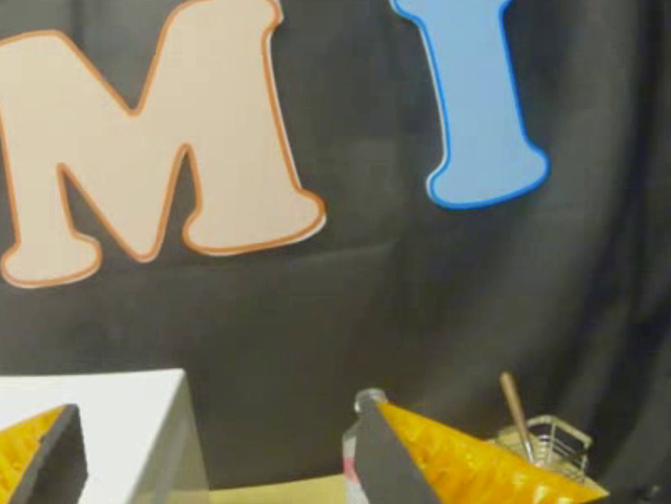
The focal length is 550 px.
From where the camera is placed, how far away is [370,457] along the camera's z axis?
14.9 cm

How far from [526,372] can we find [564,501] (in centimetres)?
56.7

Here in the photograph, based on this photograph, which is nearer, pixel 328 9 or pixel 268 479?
pixel 328 9

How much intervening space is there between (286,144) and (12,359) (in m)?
0.422

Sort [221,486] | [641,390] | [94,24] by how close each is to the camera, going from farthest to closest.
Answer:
1. [641,390]
2. [221,486]
3. [94,24]

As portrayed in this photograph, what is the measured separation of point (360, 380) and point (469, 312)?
14.9 centimetres

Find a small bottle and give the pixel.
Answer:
(357, 496)

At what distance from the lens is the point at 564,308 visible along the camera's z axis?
2.028 feet

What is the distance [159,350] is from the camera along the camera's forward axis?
1.819 feet

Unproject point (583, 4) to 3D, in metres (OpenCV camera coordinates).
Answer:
(0.335, -0.331, 0.561)

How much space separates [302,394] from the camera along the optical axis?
1.921 ft

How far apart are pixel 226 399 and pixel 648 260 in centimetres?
57.3

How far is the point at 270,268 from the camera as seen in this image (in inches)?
21.85

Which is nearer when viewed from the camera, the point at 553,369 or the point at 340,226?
the point at 340,226

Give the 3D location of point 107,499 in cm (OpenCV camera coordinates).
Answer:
(-10.8, 15.1, 23.5)

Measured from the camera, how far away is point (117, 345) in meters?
0.548

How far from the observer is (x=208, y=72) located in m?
0.515

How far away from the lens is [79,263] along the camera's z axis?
1.727 ft
